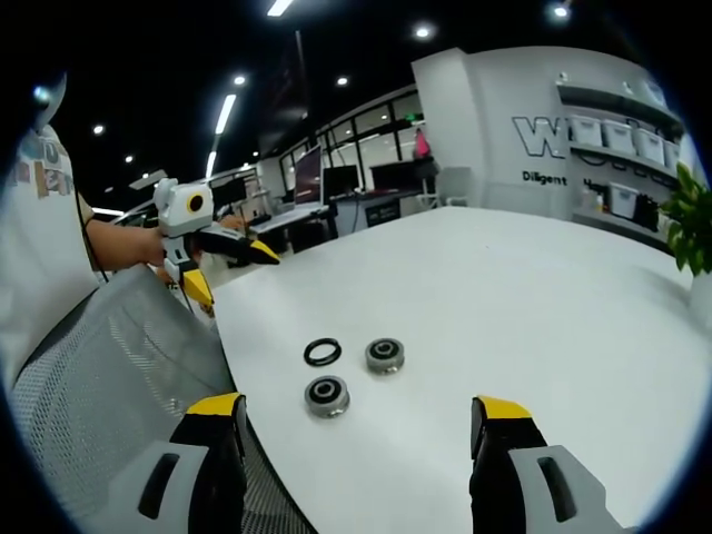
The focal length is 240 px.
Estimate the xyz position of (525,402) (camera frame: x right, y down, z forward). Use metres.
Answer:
(0.156, 0.113, 0.158)

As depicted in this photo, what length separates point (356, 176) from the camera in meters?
2.498

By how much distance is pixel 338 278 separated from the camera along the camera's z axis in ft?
1.556

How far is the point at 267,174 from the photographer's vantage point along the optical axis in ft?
12.977

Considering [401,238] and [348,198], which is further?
[348,198]

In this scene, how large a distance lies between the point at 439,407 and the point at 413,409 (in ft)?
0.081

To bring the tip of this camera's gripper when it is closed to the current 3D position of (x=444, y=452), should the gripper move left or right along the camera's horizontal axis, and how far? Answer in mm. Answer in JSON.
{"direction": "right", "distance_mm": 64}

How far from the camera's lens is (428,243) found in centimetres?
59.9

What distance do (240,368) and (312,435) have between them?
147 millimetres

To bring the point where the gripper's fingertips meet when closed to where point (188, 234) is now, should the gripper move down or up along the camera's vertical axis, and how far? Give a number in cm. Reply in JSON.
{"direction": "up", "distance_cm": 12.7}

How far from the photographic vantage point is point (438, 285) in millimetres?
387

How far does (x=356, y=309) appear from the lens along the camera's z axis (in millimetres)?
359

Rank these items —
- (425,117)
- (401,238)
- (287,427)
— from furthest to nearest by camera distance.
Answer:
1. (425,117)
2. (401,238)
3. (287,427)

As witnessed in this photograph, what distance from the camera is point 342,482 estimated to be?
13.1 cm

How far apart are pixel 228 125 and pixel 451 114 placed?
296.3 cm

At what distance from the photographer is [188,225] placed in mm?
242

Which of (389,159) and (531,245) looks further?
(389,159)

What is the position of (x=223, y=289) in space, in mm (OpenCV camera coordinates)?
(-354, 22, 540)

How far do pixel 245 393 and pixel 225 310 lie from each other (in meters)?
0.256

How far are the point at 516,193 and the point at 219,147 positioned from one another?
416.2 centimetres

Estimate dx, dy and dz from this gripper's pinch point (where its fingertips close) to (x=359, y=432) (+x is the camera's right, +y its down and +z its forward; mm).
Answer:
(-3, 69, 49)

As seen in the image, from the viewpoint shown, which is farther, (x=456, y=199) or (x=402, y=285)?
(x=456, y=199)

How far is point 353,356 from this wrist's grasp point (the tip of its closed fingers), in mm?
144

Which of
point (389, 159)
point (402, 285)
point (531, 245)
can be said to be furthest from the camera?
point (389, 159)

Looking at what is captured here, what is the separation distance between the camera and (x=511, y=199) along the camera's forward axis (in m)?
1.006

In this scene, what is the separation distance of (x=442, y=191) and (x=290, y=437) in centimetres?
251.6

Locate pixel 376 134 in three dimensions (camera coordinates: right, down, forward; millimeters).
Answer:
(265, -2245, 3070)
